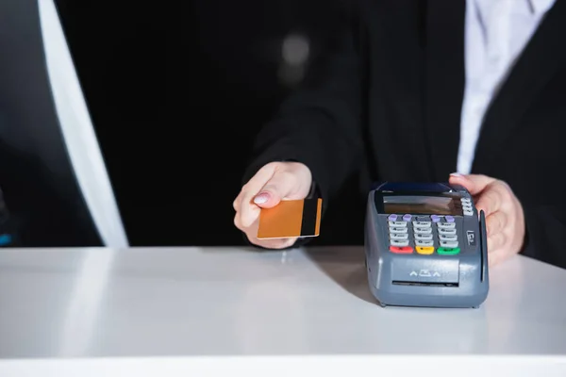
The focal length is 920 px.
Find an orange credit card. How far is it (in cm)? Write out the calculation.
Pixel: (291, 220)
Edges: (258, 229), (321, 212)
Apparent span = √((321 − 258)² + (229 − 212)²) = 65 px
Physical span ≈ 6.5 cm
Distance = focal length × physical span / apparent span = 920 × 6.5 / 65 = 92.0 cm
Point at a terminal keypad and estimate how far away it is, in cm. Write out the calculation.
Pixel: (423, 235)
Edges: (388, 232), (457, 237)
Apparent span = √((457 − 388)² + (237 − 232)²) = 69 px
Physical span ≈ 6.5 cm
Distance = focal length × physical span / apparent span = 920 × 6.5 / 69 = 86.7 cm
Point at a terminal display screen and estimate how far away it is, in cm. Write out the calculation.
Pixel: (422, 204)
Edges: (383, 204), (460, 206)
Apparent span = √((460 − 383)² + (206 − 204)²) = 77 px
Physical span ≈ 7.6 cm
Distance = focal length × physical span / apparent span = 920 × 7.6 / 77 = 90.8 cm
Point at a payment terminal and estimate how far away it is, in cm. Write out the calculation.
Pixel: (425, 246)
Edges: (378, 185), (474, 307)
Apparent span = √((474 − 378)² + (307 − 185)²) = 155 px
Physical span ≈ 14.3 cm
Distance = focal length × physical span / apparent span = 920 × 14.3 / 155 = 84.9 cm
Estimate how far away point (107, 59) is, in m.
1.125
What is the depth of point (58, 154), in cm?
114.3
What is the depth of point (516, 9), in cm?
113.0
